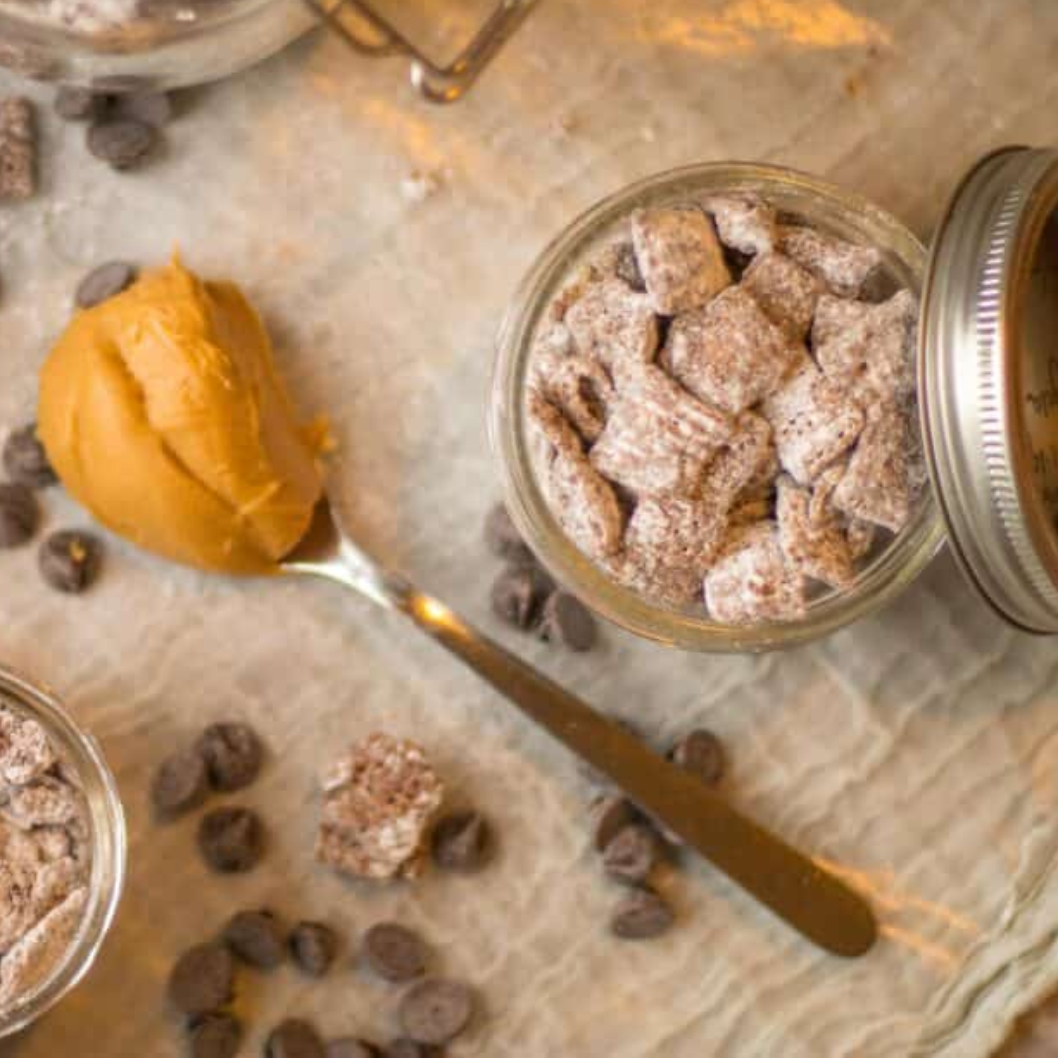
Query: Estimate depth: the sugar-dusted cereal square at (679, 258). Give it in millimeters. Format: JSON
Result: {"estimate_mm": 371}
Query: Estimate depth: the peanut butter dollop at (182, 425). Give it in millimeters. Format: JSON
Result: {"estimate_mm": 383}
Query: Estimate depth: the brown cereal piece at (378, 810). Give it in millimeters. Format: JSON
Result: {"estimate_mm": 393}
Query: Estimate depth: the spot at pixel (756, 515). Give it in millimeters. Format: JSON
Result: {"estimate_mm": 377}
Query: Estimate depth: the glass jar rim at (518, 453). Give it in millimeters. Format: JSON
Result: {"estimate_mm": 382}
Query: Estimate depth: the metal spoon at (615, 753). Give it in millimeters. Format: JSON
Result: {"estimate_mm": 393}
